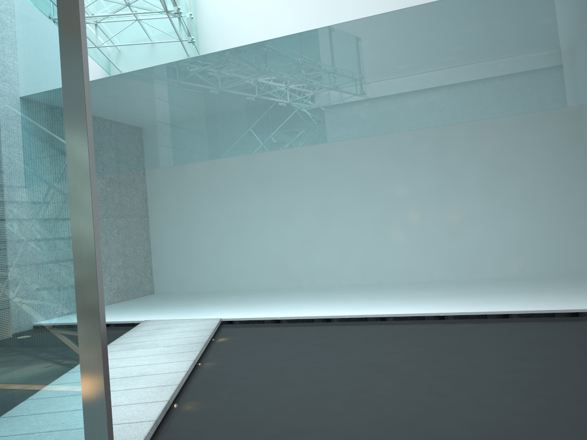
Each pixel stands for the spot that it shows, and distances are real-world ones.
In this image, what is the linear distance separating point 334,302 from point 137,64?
329 centimetres

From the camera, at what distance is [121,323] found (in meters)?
5.41

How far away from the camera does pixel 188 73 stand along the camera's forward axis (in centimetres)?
519

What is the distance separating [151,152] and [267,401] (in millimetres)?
3419

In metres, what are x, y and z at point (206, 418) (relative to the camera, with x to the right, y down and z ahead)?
(-0.41, 1.03, 2.43)

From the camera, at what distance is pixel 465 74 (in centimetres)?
426

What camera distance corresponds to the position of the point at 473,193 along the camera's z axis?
6.38 m

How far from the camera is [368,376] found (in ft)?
9.40

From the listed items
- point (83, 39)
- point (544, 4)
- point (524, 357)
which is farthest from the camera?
point (544, 4)

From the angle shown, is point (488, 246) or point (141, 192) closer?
point (488, 246)

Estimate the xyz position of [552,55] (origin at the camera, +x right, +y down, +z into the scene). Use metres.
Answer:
(2.06, -1.16, 4.03)

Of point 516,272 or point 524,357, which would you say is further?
point 516,272

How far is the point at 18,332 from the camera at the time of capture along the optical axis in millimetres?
1839

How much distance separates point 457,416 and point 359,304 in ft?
9.63

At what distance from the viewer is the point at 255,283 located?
7.39 meters

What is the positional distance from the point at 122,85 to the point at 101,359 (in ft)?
14.3

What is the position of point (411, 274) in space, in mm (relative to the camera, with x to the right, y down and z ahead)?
(1536, 936, 6623)

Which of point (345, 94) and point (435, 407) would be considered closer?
point (435, 407)

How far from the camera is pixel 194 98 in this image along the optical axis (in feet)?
16.9

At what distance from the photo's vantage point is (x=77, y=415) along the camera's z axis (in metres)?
1.74

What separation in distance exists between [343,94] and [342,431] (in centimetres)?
317

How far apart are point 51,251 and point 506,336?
298 cm

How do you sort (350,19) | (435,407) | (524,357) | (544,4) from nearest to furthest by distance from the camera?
(435,407) < (524,357) < (544,4) < (350,19)
